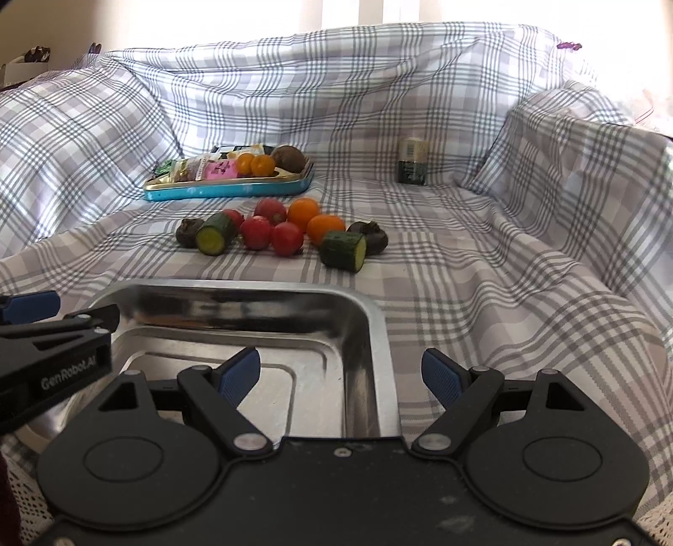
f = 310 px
distance camera the surface at (504, 405)
(A) 8 cm (B) 16 cm (C) 4 cm (D) 32 cm
A
Checking: how far is the blue tin tray at pixel (229, 189) from the empty steel tray at pixel (370, 336)?
(A) 18 cm (B) 37 cm (C) 9 cm (D) 4 cm
B
distance camera the small dark jar at pixel (413, 166)
(A) 79 cm (B) 56 cm
B
Is the empty steel tray at pixel (370, 336) further away from the camera than the blue tin tray at pixel (229, 189)?
(A) No (B) Yes
A
Checking: how far is the surface at (204, 67) from my camera right now?
(A) 52 cm (B) 27 cm
A
